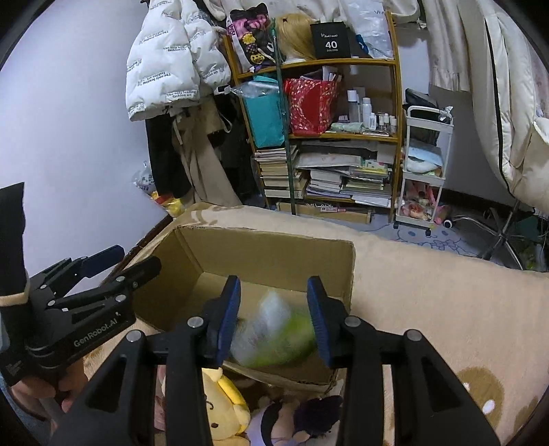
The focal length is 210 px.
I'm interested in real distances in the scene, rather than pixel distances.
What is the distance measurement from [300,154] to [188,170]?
569 millimetres

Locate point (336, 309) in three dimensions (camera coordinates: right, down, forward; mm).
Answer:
(27, 36, 84)

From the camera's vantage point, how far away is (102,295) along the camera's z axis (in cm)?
10.4

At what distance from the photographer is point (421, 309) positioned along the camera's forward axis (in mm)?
232

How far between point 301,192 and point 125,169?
98.4 centimetres

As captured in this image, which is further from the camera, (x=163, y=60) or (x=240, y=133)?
(x=240, y=133)

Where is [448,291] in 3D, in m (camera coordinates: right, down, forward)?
(0.274, 0.100, 0.235)

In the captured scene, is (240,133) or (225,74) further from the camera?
(240,133)

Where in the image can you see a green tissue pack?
(275, 333)

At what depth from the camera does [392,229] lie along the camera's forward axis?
0.913 meters

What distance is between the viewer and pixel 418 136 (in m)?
0.772

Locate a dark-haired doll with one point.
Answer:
[295, 422]

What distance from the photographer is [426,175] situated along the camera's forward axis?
0.682m

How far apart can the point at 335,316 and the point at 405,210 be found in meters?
1.011

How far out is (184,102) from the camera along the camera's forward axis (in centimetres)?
73.8

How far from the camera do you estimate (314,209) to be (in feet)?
3.537

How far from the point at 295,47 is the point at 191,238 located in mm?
858

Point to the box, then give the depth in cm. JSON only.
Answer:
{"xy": [261, 254], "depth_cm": 26.7}

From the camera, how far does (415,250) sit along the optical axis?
31.6 cm

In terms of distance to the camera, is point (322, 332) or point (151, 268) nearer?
point (322, 332)

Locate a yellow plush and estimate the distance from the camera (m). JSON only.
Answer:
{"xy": [223, 401], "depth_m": 0.136}
